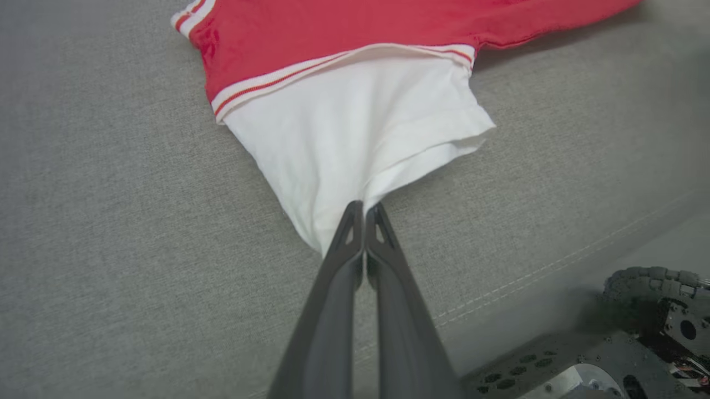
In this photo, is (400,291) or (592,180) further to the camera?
(592,180)

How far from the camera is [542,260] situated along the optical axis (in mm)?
170

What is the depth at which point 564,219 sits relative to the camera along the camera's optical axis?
0.178 meters

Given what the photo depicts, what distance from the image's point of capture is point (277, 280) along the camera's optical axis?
15.5cm

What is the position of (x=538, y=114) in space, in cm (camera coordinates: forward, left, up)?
(19.5, -13.4, 5.6)

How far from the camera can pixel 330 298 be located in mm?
65

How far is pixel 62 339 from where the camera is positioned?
0.136 m

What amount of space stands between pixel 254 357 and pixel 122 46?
0.238 m

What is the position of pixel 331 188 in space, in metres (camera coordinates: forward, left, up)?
(0.132, 0.011, 0.001)

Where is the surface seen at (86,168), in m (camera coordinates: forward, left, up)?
(0.163, 0.170, 0.014)

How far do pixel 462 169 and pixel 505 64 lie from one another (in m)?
0.096

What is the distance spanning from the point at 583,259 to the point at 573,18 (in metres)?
0.186

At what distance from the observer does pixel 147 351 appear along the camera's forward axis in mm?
139

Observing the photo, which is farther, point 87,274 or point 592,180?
point 592,180

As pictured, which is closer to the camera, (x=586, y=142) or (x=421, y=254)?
(x=421, y=254)

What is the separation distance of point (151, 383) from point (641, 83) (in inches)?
15.83

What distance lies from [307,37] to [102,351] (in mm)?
225

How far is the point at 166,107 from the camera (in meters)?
0.179

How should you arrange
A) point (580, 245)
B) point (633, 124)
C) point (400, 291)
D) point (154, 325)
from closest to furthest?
point (400, 291) < point (154, 325) < point (580, 245) < point (633, 124)

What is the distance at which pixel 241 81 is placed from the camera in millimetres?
174

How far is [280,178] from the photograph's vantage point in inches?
5.83

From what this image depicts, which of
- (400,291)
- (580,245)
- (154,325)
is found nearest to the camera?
(400,291)

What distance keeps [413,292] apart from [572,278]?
16.4 centimetres
